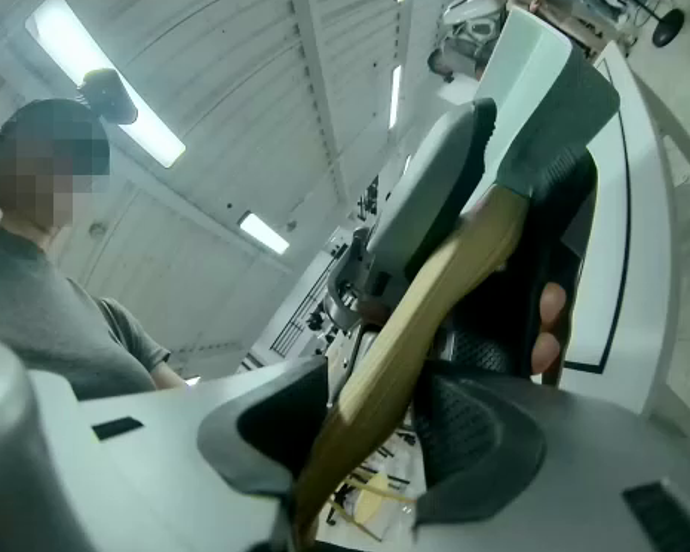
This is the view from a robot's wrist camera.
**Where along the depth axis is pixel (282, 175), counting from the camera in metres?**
2.61

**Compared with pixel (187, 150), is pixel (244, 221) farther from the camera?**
Yes

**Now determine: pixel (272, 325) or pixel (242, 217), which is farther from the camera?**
pixel (272, 325)

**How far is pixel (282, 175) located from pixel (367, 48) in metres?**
2.07

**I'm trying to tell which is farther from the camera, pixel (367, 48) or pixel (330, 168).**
pixel (330, 168)

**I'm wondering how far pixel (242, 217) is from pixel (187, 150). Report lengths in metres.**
0.79

